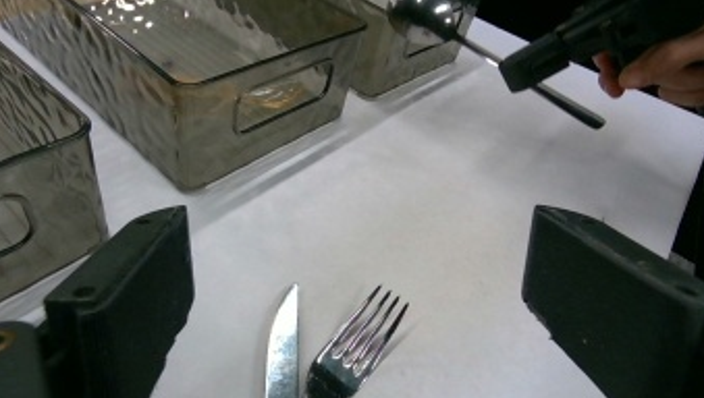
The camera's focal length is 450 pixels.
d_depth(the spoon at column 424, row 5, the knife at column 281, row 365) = 127 millimetres
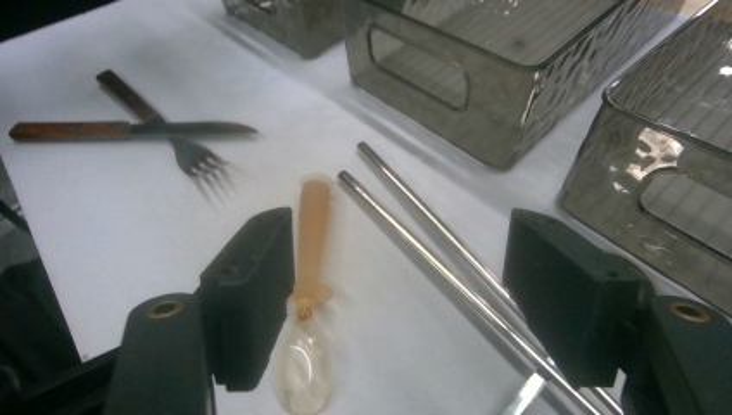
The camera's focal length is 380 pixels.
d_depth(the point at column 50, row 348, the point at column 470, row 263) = 42 millimetres
